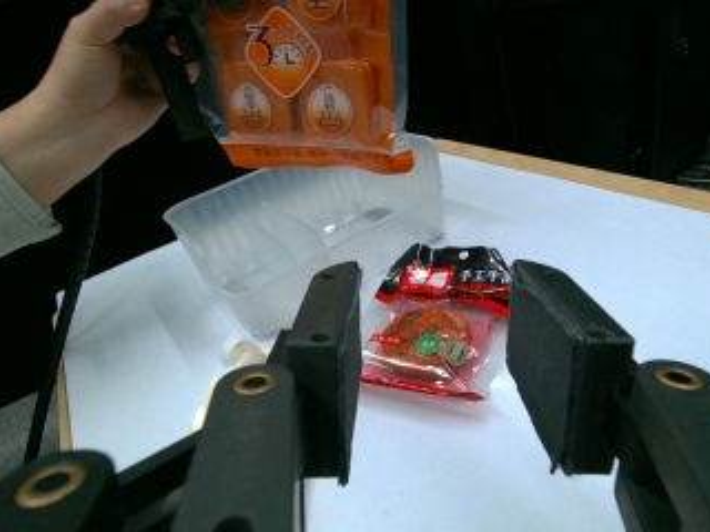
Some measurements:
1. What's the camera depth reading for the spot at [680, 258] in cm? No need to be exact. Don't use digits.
Thirty-five centimetres.
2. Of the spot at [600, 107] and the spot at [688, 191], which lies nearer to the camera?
The spot at [688, 191].
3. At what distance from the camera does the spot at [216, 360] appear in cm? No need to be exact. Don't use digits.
Forty centimetres.
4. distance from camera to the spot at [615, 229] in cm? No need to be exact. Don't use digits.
Forty-one centimetres.
